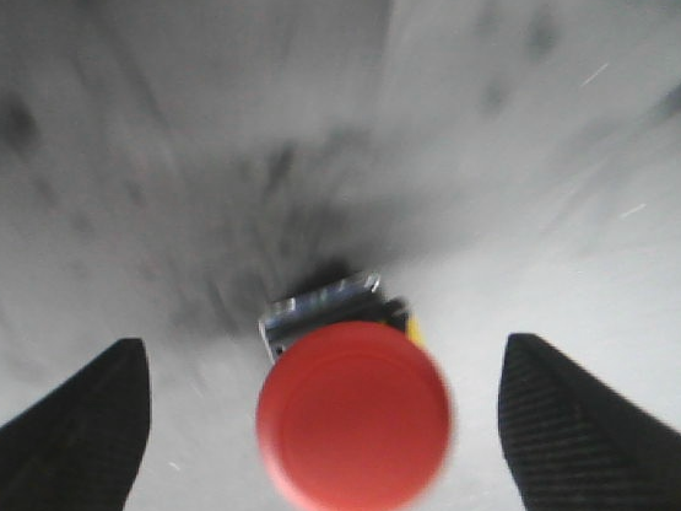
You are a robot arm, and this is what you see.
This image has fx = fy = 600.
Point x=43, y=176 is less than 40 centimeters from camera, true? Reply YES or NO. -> YES
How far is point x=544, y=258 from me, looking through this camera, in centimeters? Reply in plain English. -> In this image, the depth of point x=544, y=258 is roughly 19.3 centimeters.
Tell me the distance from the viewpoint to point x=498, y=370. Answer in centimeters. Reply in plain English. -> The range from the camera to point x=498, y=370 is 19.6 centimeters.
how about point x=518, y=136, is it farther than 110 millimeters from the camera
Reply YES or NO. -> YES
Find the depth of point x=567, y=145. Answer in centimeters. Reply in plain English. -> The range from the camera to point x=567, y=145 is 18.9 centimeters.
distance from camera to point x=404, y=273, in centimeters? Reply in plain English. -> The distance between the lens and point x=404, y=273 is 19.1 centimeters.
